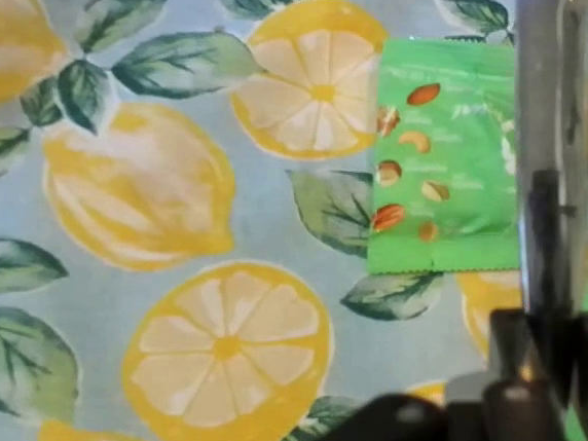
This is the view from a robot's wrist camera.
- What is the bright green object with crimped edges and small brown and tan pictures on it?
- It is a small snack packet with pictures of nuts on it.
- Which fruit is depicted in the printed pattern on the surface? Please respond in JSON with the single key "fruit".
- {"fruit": "lemon"}
- What distance is the surface at <451, 56> from the camera at? I need it in inches. Tell me briefly.
- 12.5 inches, roughly.
- how far away is the spot seen at <554, 122> from the camera in this shot
I need it in inches. Answer in a sentence.
- It's roughly 6.2 inches from the lens.
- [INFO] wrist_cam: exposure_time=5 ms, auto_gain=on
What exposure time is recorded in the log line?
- 5 ms
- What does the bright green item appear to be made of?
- It appears to be made of thin, glossy plastic film.
- The surface at <143, 229> — depth? I need it in inches. Tell me briefly.
- Maybe 12.5 inches.
- How far are the surface at <23, 37> and the spot seen at <554, 122> from each other? I need it in inches. Tell me briefly.
- Roughly 9.9 inches.
